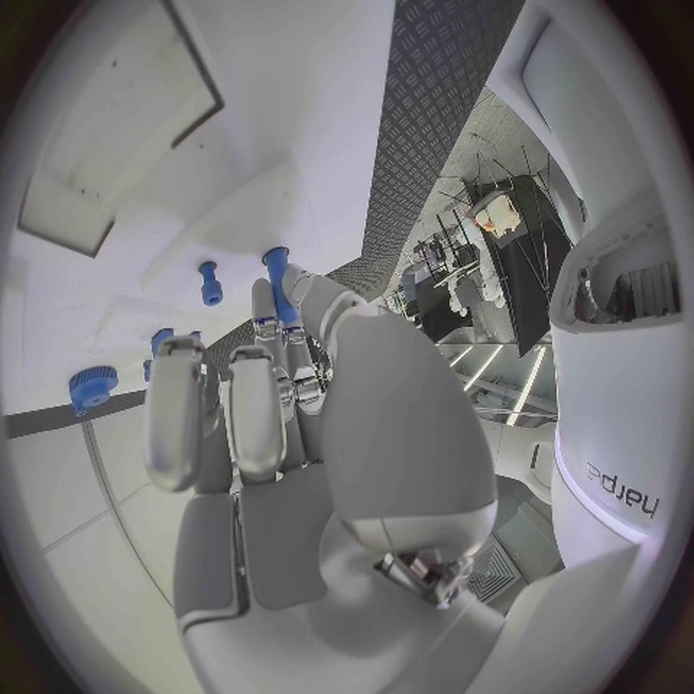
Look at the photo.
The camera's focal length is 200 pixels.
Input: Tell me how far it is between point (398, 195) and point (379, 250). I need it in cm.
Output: 10.4
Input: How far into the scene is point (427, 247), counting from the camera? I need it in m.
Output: 2.009
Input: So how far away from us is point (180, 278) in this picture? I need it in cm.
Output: 9.7
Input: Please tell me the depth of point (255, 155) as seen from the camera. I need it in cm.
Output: 6.4
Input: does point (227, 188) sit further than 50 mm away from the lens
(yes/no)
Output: yes
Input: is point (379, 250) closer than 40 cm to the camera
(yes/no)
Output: yes
